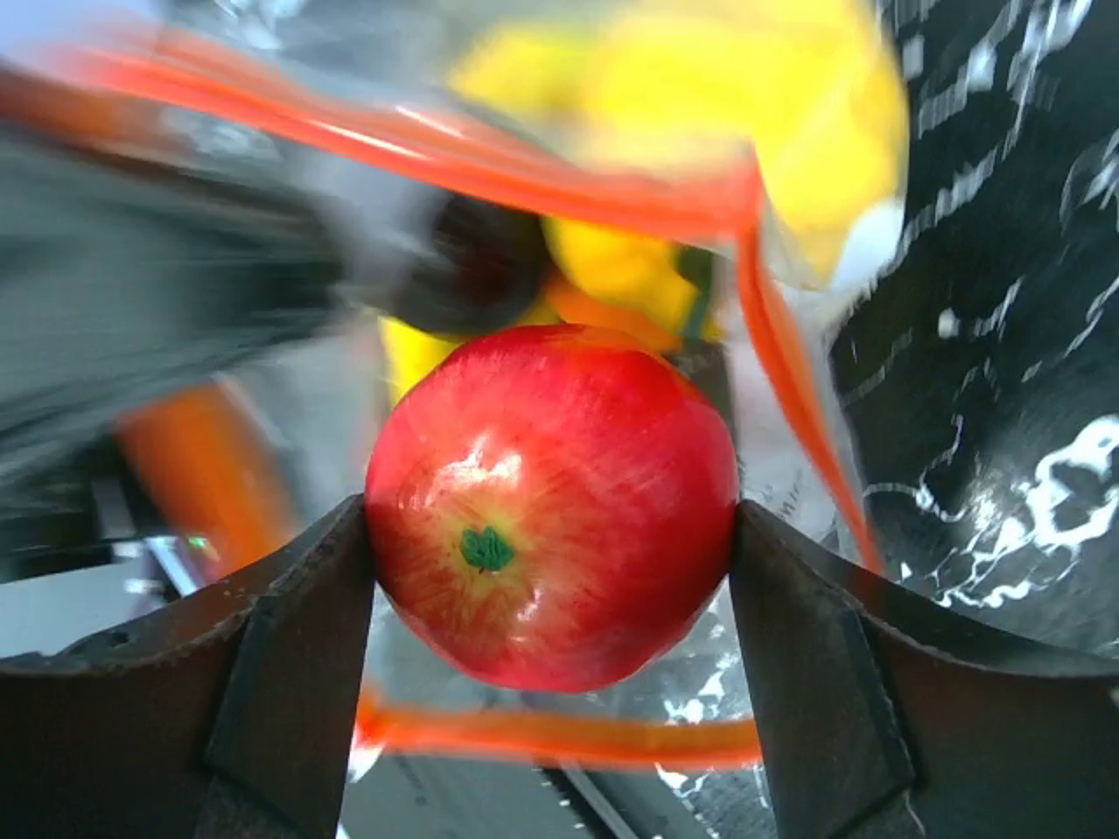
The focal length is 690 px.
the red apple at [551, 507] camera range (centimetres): 11
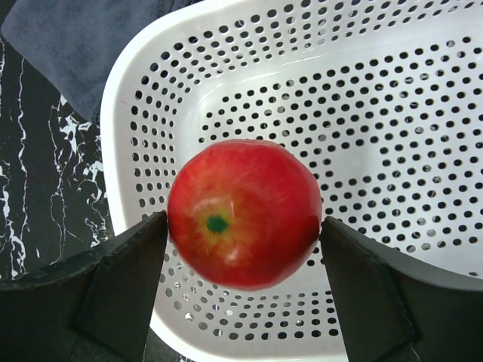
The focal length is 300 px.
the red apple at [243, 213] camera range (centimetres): 12
